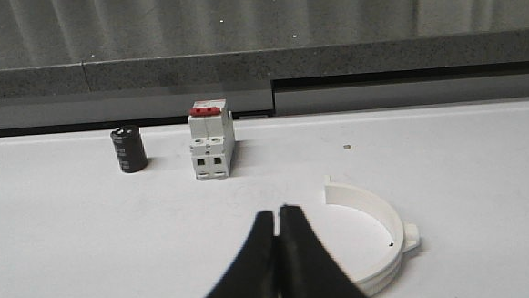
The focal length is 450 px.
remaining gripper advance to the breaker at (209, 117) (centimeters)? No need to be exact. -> Approx. 34 centimeters.
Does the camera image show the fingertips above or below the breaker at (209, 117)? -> The fingertips appear below the breaker at (209, 117) in the camera image.
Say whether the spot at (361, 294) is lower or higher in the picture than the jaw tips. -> The spot at (361, 294) is lower in the picture.
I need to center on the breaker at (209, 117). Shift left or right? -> Confirmed: left.
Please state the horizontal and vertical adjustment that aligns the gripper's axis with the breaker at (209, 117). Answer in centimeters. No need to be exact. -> Move the gripper 7 centimeters left and 9 centimeters down.
